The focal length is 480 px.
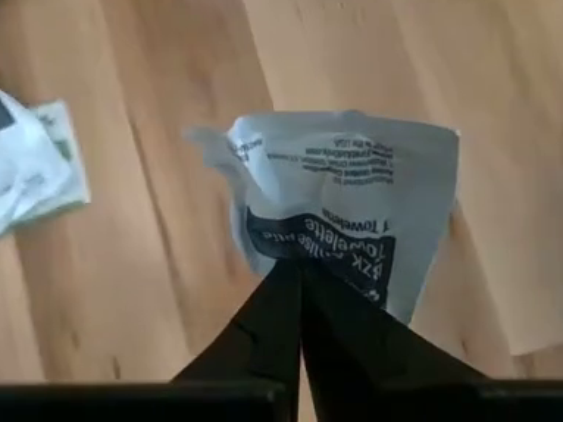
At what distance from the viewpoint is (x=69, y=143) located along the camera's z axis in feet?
0.464

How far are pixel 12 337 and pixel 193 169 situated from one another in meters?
0.074

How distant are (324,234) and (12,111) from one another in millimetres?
103

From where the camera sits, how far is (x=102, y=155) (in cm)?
14.3

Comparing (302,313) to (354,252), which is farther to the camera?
(354,252)

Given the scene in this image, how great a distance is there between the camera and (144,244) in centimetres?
14.1

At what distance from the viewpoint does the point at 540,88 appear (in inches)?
5.64

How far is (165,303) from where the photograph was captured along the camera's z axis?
0.458ft

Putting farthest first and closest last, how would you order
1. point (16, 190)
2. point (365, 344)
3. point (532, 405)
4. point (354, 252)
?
point (16, 190), point (354, 252), point (365, 344), point (532, 405)

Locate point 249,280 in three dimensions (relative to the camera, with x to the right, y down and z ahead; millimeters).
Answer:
(-10, 20, 140)

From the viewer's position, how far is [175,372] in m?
0.138

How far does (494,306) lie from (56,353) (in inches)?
5.06

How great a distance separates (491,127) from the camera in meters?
0.142

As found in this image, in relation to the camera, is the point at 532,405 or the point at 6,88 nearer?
the point at 532,405

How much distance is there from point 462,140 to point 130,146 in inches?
3.93

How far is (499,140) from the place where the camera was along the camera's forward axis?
14.2cm

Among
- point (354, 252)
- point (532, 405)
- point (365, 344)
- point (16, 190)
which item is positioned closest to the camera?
point (532, 405)

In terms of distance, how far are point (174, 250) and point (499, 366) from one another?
99mm

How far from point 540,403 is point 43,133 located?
0.468 ft

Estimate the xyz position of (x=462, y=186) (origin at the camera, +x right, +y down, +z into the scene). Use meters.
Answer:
(0.053, -0.007, 0.141)

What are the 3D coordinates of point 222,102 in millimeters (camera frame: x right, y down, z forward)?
(-18, -33, 144)

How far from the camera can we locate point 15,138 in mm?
138

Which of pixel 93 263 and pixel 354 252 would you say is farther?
pixel 93 263
